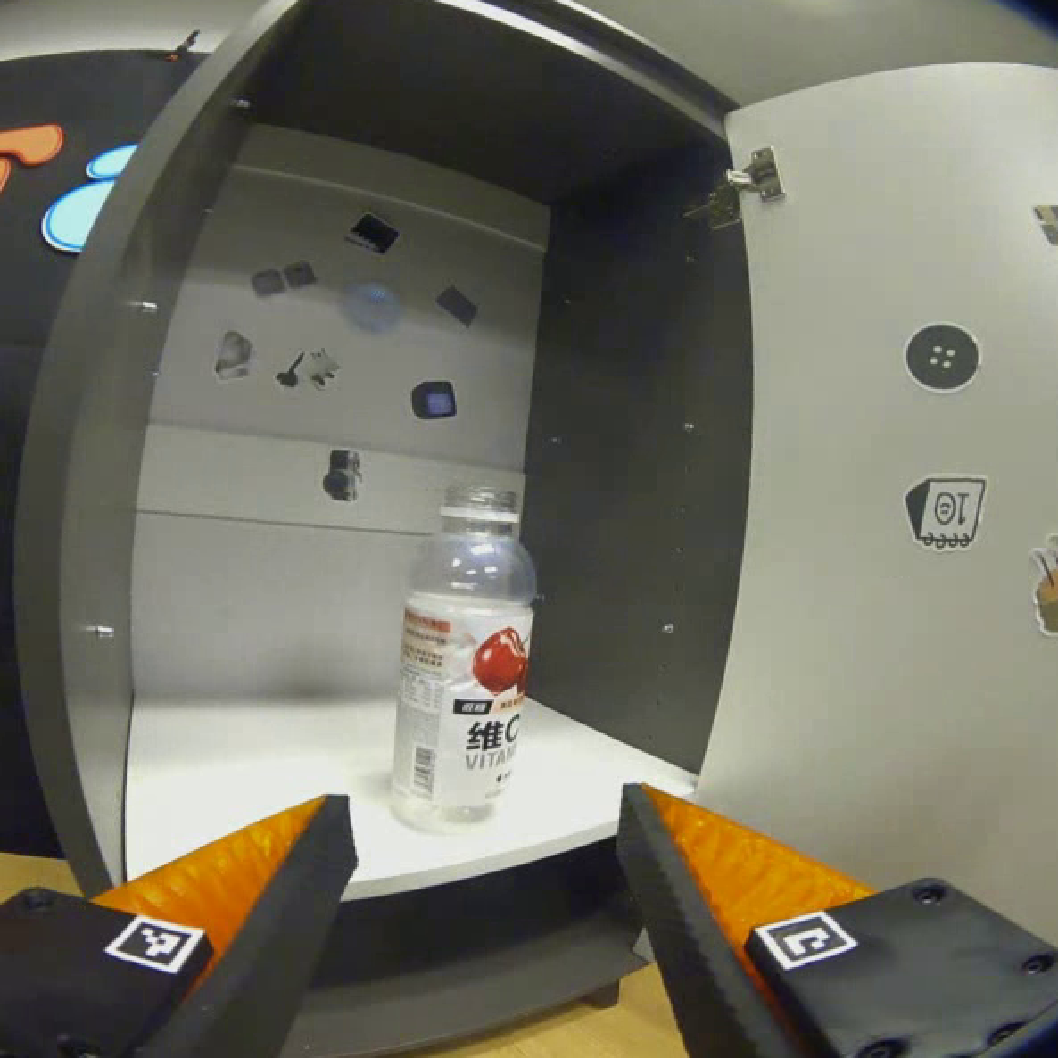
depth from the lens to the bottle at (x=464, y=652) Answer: 23.6 cm, roughly.
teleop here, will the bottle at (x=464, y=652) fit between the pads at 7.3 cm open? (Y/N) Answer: Y
